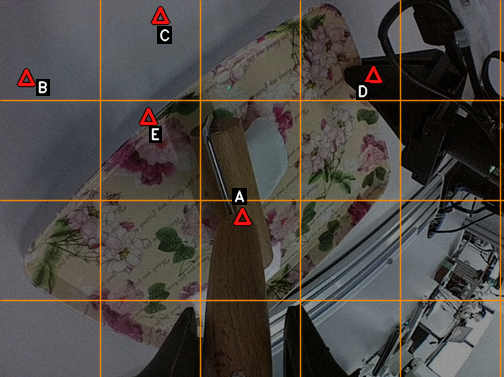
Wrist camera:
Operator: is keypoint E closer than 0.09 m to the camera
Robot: No.
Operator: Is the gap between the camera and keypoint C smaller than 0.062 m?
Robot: No.
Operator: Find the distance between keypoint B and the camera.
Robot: Maybe 0.108 m.
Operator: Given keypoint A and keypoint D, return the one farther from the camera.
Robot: keypoint D
